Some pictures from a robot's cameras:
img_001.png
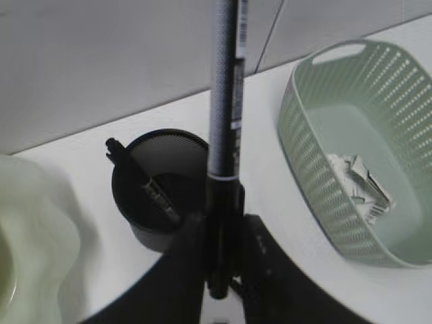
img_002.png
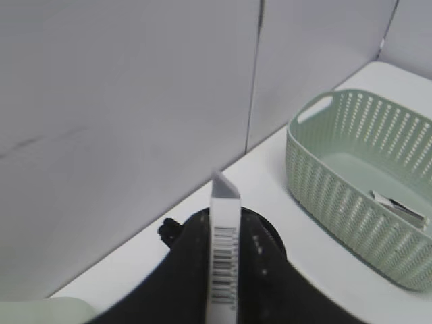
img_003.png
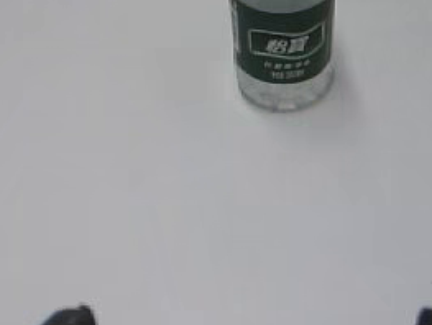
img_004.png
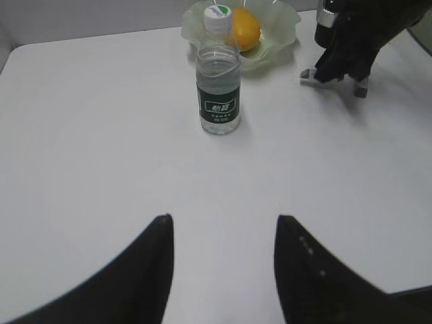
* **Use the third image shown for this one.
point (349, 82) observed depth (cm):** 49.2
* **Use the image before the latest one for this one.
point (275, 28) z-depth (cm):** 42.9
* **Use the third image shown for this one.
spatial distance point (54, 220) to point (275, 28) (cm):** 15.7
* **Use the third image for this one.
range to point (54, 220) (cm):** 44.0
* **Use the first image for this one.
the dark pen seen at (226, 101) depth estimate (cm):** 9.6
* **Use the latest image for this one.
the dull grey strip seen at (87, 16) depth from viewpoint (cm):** 65.3
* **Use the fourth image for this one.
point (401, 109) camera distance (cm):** 50.1
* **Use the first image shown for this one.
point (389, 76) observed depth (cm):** 36.9
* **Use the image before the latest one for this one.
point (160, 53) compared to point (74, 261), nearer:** point (74, 261)
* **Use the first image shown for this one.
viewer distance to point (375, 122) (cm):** 40.8
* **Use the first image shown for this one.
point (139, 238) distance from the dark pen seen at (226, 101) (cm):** 23.1
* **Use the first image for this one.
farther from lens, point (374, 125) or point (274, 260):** point (374, 125)
